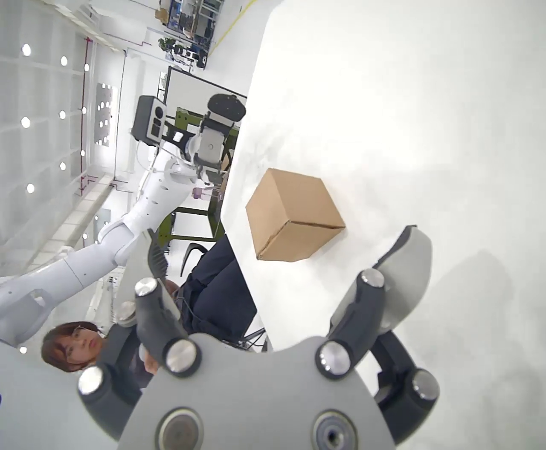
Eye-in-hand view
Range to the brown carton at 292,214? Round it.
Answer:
Looks like 21 centimeters.
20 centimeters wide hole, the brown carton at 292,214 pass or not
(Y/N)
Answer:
Y
